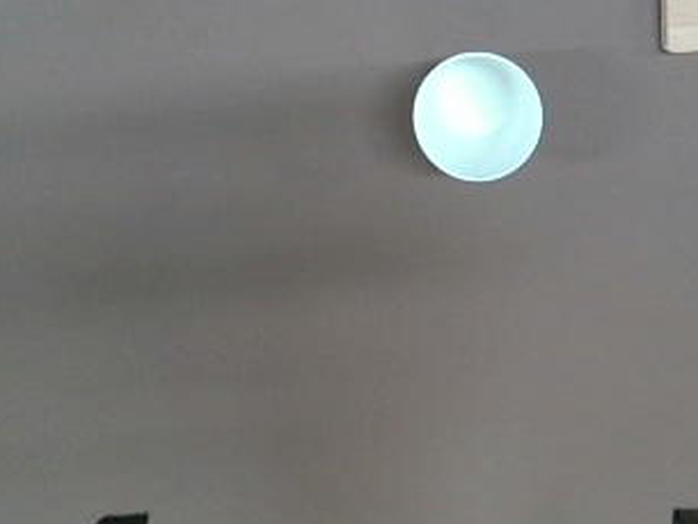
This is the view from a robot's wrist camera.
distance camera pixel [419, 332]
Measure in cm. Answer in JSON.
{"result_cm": 64.5}

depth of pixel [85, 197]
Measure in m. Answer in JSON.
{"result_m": 0.641}

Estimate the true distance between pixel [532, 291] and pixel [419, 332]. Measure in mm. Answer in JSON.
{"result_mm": 86}

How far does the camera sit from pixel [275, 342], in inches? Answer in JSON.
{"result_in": 26.0}

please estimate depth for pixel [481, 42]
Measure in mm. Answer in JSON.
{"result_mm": 575}

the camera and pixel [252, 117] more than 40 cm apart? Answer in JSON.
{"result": true}

